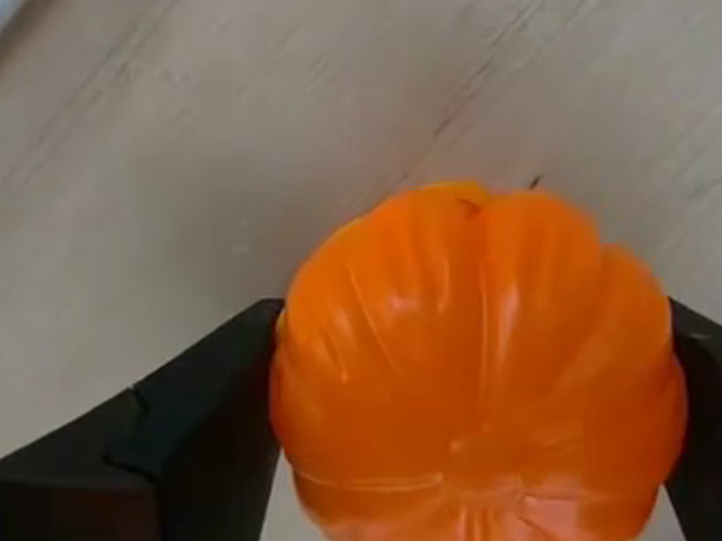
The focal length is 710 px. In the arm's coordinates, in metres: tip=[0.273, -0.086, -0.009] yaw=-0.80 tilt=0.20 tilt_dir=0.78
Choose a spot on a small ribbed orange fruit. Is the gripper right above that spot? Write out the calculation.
Small ribbed orange fruit: pixel (480, 380)
Going straight down, the gripper lands at: (444, 330)
Offset right in the image ~ 0.000 m
Offset up in the image ~ 0.007 m, after correcting for the viewing angle (in raw pixels, the point is below the landing spot)
Image right, in the arm's axes = (cos(yaw), sin(yaw)) = (cos(-0.80), sin(-0.80)) = (0.697, -0.717)
Image up, in the arm's axes = (-sin(yaw), cos(yaw)) = (0.717, 0.697)
Move = offset right * image right + offset up * image up = 0.000 * (0.697, -0.717) + 0.007 * (0.717, 0.697) = (0.005, 0.005) m
Goal = tip + move = (0.273, -0.086) + (0.005, 0.005) = (0.278, -0.081) m
Length of the move = sqrt(0.005**2 + 0.005**2) = 0.007 m
Lined up (within 0.02 m)? 0.007 < 0.02, so yes
